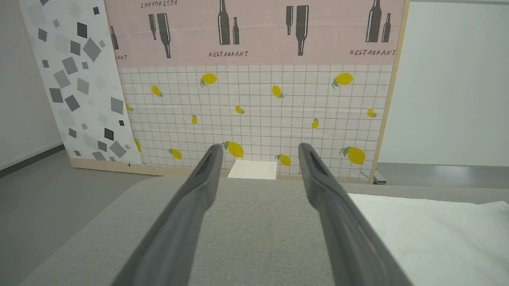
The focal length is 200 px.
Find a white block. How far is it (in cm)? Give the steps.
Pixel: (246, 169)
Edges: (231, 168), (276, 170)
Size in the image = √((276 - 231)² + (170 - 168)²) = 45 px
Real size ≈ 21.8 cm
Distance from the camera = focal length × real size / size in the image = 200 × 21.8 / 45 = 96.9 cm
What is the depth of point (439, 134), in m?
0.988
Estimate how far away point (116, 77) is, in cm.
96.7
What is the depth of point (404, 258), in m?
0.272
